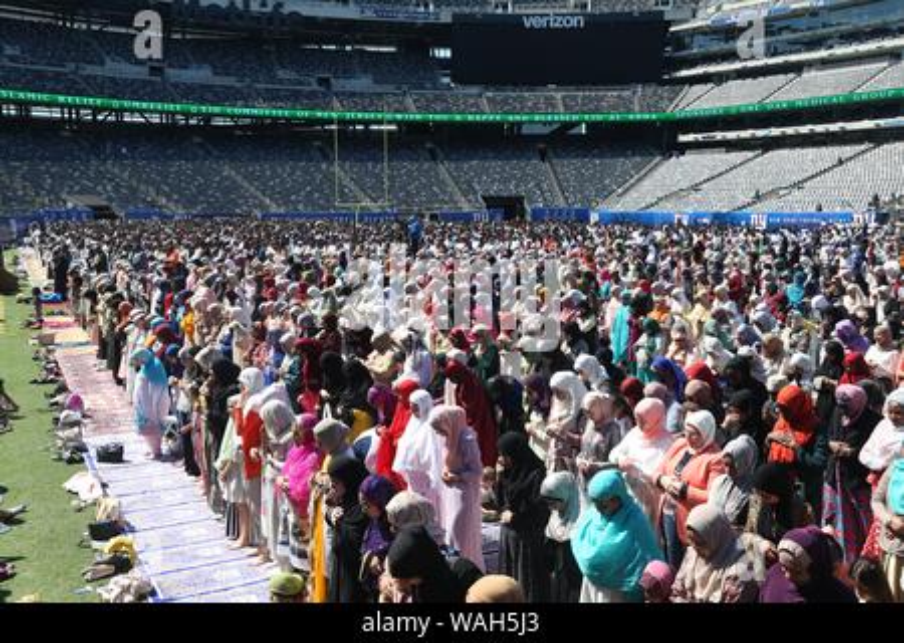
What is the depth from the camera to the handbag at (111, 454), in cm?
1045.3
